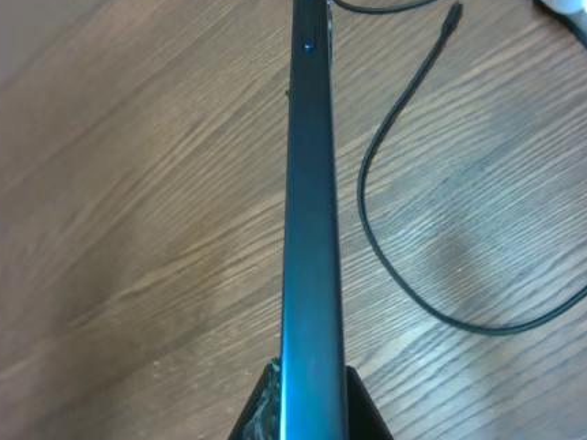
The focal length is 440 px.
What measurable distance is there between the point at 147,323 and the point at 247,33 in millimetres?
309

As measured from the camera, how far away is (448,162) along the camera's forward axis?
34.3 cm

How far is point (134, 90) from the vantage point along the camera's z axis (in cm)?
51.7

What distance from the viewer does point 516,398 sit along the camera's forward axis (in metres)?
0.288

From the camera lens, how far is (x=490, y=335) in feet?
0.994

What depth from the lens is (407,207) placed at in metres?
0.350

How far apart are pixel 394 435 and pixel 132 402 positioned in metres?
0.249

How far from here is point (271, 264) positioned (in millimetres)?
391

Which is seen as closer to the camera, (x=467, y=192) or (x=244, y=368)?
(x=467, y=192)

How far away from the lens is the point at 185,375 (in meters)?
0.404

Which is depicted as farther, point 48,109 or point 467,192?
point 48,109

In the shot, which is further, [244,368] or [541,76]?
[244,368]

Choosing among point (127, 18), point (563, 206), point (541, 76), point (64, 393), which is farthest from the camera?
point (127, 18)

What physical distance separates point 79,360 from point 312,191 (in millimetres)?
458

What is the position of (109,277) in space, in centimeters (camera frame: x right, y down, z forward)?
(-18.9, 6.0, 47.0)

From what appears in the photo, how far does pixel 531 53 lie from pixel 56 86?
547 millimetres

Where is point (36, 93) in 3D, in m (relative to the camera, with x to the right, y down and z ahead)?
(-0.332, -0.164, 0.595)

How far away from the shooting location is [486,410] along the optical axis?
29.4 cm

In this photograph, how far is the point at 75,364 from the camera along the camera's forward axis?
0.463 metres

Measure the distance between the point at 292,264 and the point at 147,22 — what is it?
54.0 centimetres

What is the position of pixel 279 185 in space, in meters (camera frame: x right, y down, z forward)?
(-0.011, -0.031, 0.405)

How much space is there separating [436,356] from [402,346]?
0.084 feet

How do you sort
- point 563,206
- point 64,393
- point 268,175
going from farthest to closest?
point 64,393
point 268,175
point 563,206
